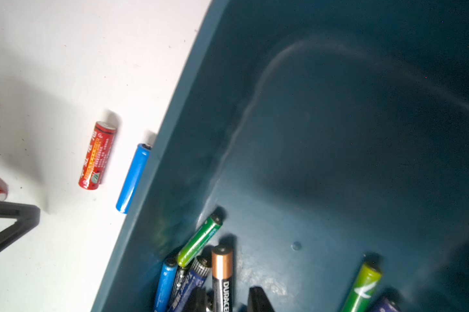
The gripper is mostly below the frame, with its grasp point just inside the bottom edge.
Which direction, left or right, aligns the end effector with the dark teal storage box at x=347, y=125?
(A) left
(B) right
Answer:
B
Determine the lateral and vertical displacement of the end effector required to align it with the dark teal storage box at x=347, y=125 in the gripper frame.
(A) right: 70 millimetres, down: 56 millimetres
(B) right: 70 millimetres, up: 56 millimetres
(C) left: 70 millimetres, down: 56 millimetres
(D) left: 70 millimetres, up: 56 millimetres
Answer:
B
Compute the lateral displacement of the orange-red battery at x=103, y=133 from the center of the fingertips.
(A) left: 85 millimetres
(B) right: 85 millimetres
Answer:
A
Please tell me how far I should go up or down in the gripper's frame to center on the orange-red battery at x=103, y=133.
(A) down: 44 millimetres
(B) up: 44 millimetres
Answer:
B
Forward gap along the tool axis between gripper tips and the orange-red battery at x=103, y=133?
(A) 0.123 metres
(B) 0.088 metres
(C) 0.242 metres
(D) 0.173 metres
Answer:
B
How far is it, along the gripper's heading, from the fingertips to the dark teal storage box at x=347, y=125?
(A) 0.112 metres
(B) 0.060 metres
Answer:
B
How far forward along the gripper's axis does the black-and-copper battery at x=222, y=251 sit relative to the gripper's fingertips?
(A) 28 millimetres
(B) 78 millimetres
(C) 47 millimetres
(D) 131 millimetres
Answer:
C
